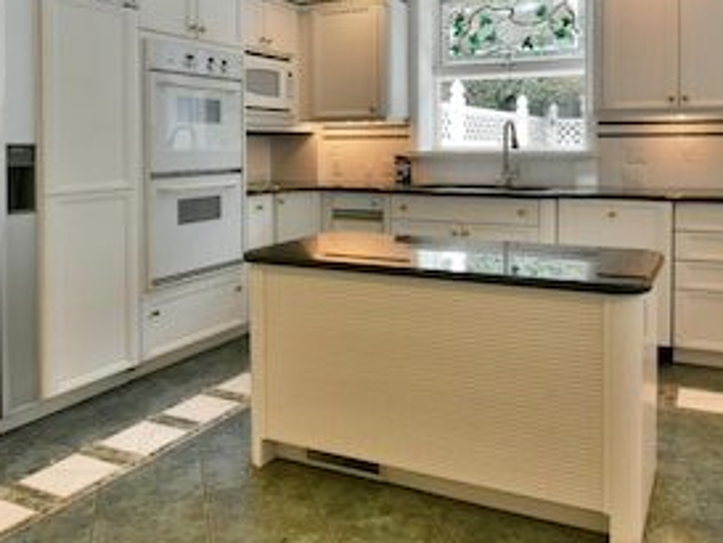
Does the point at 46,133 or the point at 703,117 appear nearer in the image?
the point at 46,133

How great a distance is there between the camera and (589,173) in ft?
14.3

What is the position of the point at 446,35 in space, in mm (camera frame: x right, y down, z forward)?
(664, -1838, 4818)

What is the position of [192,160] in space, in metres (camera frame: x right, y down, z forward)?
(-0.92, -0.64, 3.66)

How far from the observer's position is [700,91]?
12.0 feet

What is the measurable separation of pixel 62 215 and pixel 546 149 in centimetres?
304

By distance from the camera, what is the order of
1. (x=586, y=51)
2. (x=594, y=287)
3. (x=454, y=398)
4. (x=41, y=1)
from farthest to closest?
(x=586, y=51) > (x=41, y=1) > (x=454, y=398) > (x=594, y=287)

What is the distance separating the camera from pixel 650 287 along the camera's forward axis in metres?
1.90

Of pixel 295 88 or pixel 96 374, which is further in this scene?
pixel 295 88

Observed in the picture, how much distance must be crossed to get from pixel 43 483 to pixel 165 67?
1952mm

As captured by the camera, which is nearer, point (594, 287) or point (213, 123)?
point (594, 287)

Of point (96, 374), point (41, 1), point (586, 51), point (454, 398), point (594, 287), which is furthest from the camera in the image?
point (586, 51)

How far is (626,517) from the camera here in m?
2.03

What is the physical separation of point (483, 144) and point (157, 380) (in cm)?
271

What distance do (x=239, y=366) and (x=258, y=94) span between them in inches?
73.8

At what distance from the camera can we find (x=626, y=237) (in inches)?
145

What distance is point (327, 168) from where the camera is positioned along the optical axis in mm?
5298

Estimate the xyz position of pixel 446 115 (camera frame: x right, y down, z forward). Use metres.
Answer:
(0.67, -1.23, 4.93)

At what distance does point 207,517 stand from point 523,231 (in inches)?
95.7

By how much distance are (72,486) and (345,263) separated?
1.26 meters

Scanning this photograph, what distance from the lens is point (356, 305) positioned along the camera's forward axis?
233 cm

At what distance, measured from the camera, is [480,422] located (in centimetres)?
221

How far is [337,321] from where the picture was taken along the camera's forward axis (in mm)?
2377
